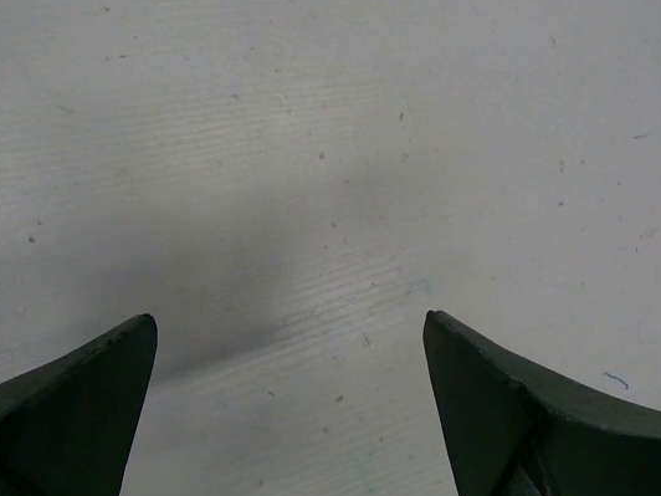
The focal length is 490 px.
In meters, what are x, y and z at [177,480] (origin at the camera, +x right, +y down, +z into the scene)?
(-0.064, 0.097, 0.201)

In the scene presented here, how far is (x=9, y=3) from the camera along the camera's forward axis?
0.537 ft

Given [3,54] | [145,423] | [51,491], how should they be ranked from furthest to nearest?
[145,423] → [3,54] → [51,491]

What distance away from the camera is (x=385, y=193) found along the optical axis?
0.224 m

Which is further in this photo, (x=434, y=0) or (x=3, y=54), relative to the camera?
(x=434, y=0)

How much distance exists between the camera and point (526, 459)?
0.271 feet

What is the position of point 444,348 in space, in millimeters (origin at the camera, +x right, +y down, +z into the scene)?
(30, 27, 129)

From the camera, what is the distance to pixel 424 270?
235mm

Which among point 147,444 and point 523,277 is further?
point 523,277

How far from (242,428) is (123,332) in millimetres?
104

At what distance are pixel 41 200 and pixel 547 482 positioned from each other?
0.584ft

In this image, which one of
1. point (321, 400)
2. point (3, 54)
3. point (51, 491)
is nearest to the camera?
point (51, 491)

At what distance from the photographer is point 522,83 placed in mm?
247

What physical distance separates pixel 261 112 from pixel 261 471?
156 millimetres

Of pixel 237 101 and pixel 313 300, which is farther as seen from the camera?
pixel 313 300

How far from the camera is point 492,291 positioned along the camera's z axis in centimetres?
25.2

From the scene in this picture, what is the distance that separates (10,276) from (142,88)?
0.277ft

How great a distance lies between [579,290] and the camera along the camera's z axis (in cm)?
27.5

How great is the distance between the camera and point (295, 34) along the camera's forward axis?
0.201 metres

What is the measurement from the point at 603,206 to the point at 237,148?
0.685 feet

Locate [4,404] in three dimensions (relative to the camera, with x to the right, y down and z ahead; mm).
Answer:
(-55, 26, 80)

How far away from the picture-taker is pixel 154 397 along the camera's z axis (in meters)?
0.194

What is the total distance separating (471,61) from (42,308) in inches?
8.54
